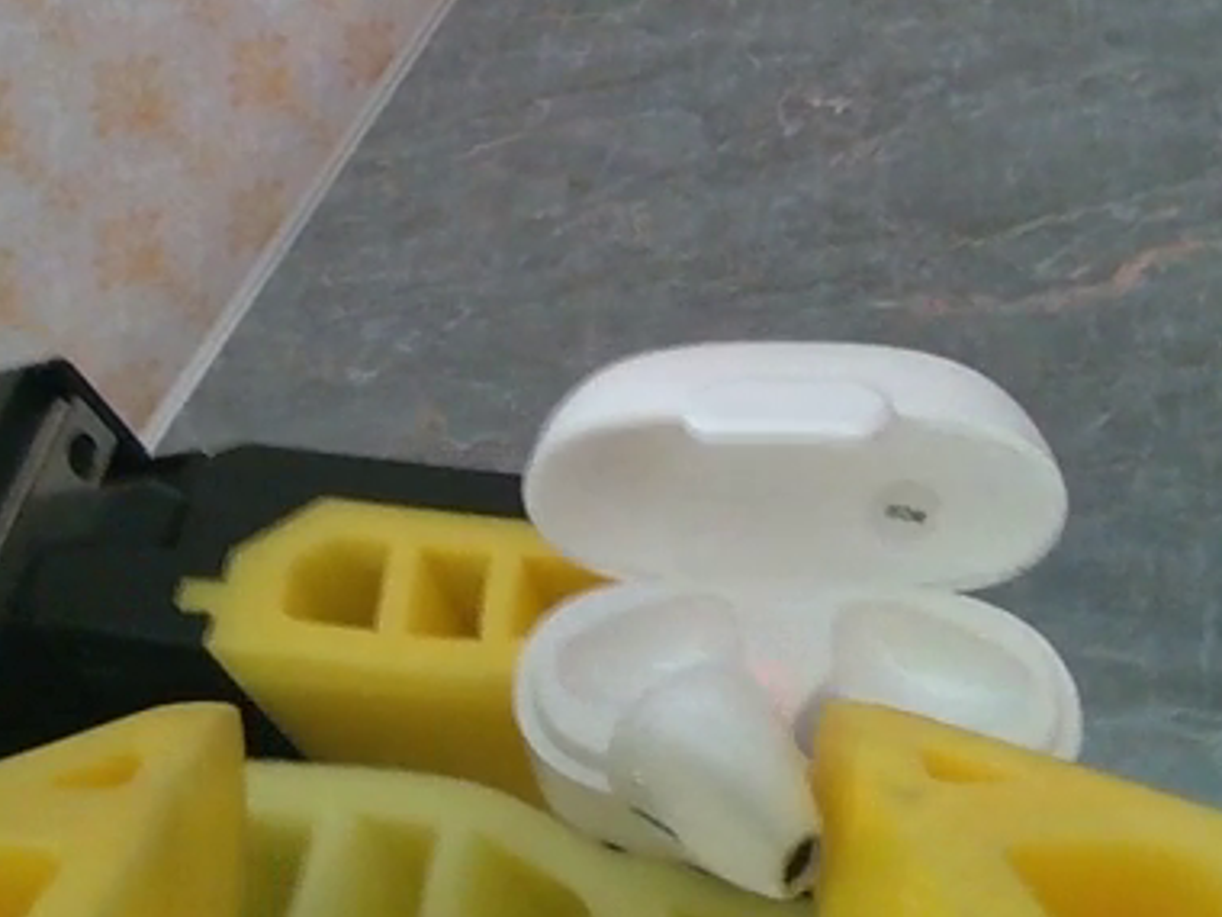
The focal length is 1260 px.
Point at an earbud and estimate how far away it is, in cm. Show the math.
Location: (709, 764)
Endpoints: (643, 695), (816, 868)
Apparent span = √((816 - 643)² + (868 - 695)²) = 245 px
Real span ≈ 1.7 cm
Distance from the camera = focal length · real span / apparent span = 1260 · 1.7 / 245 = 8.7 cm
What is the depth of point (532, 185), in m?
0.667
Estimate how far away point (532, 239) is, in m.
0.644
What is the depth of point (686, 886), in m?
0.102
